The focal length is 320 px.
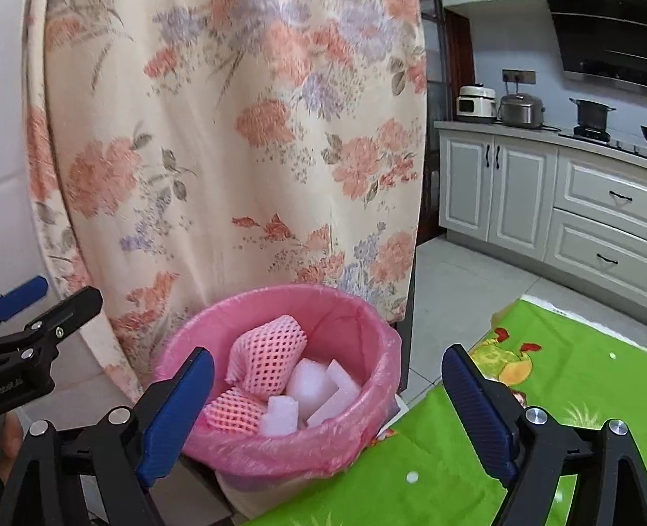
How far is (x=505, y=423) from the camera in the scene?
6.7cm

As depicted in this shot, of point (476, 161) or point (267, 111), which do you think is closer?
point (267, 111)

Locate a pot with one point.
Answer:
(592, 114)

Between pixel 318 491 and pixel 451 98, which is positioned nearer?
pixel 318 491

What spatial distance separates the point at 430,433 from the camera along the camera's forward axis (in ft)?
0.878

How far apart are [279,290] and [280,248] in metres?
0.093

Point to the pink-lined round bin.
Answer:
(373, 339)

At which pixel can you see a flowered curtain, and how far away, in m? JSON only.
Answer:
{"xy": [233, 107], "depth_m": 0.385}

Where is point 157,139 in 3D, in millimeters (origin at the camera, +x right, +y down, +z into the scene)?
(-214, -160, 348)

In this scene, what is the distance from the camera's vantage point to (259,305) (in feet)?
1.336

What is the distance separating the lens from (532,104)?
137.1 centimetres

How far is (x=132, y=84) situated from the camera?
29.2cm

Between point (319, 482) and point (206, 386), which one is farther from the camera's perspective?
point (319, 482)

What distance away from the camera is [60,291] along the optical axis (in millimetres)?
282

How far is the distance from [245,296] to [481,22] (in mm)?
2438

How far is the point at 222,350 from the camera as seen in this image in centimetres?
38.7

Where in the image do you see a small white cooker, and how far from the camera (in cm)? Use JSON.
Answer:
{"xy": [475, 102], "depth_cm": 157.4}

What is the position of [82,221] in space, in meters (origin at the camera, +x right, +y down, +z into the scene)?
(-0.294, -0.051, 0.305)

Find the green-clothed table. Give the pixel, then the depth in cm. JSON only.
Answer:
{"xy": [585, 390], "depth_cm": 25.4}

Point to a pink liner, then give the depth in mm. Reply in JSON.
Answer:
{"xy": [275, 447], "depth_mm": 194}

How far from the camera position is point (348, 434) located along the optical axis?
0.206 meters

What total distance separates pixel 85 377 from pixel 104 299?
0.442 feet

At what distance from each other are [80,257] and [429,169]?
6.925 feet
